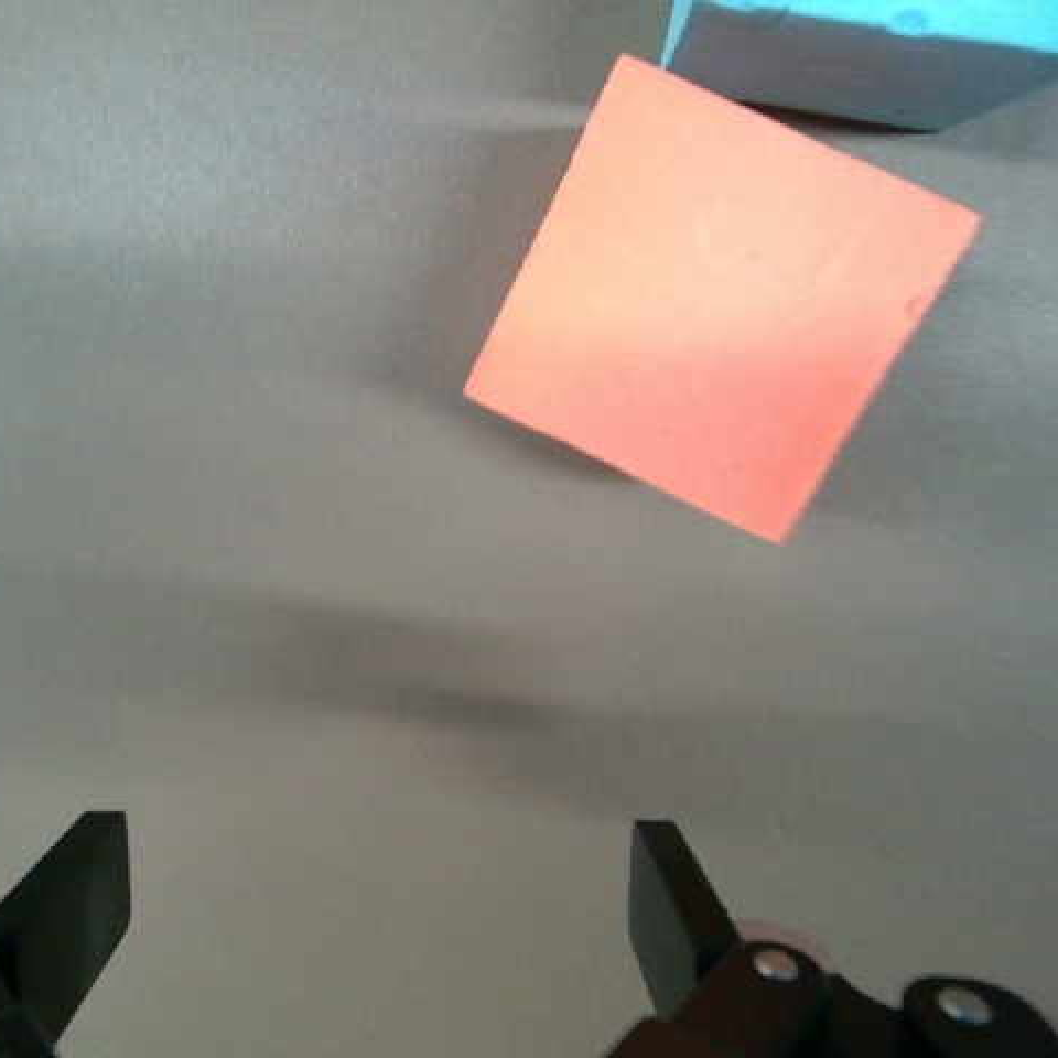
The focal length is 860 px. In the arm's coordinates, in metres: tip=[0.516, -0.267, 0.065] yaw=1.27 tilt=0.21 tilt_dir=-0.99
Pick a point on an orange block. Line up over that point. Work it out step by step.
Orange block: at (724, 287)
Going straight down, the gripper lands at: (430, 703)
Offset right in the image ≈ 0.059 m
Offset up in the image ≈ 0.105 m
Image right, in the arm's axes = (cos(yaw), sin(yaw)) = (cos(1.27), sin(1.27)) = (0.296, 0.955)
Image up, in the arm's axes = (-sin(yaw), cos(yaw)) = (-0.955, 0.296)
Move = offset right × image right + offset up × image up = 0.059 × (0.296, 0.955) + 0.105 × (-0.955, 0.296) = (-0.083, 0.087) m
Target = tip + move = (0.516, -0.267) + (-0.083, 0.087) = (0.433, -0.180) m
Length of the move = √((-0.083)² + 0.087²) = 0.120 m
Already lined up (within 0.02 m)? 0.120 ≥ 0.02, so no
